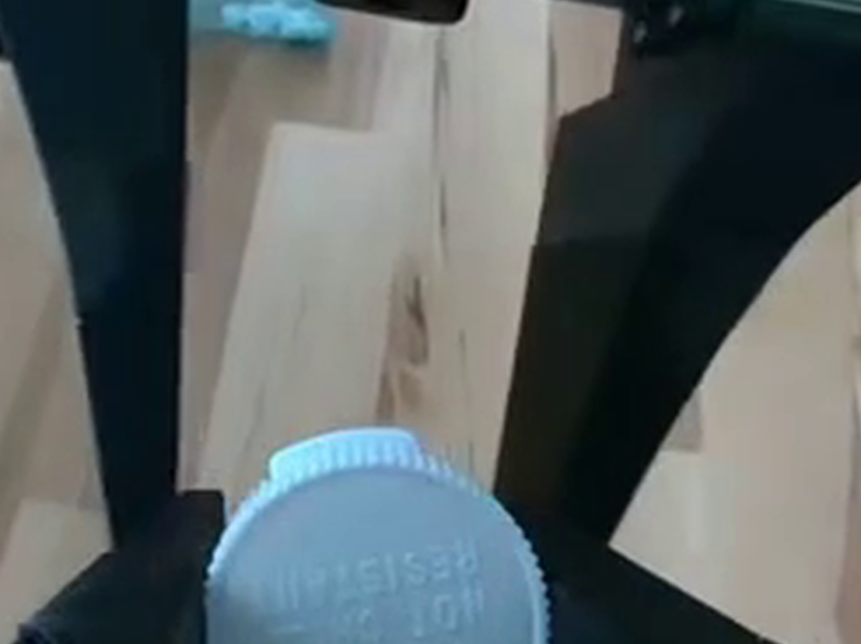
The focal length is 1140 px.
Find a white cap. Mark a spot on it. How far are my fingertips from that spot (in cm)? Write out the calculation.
Where the fingertips would meet: at (372, 551), depth ≈ 11.0 cm
White cap: at (372, 589), depth ≈ 8.3 cm
Ahead = object depth − fingertip depth = 8.3 − 11.0 = -2.7 cm
Right of the fingertips ≈ -0.2 cm
Down from the fingertips ≈ -0.2 cm
Total distance = √(ahead² + right² + down²) = √((-2.7)² + (-0.2)² + (-0.2)²) = 2.7 cm
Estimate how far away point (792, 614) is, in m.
0.288
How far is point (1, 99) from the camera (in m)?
0.385
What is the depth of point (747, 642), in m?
0.074
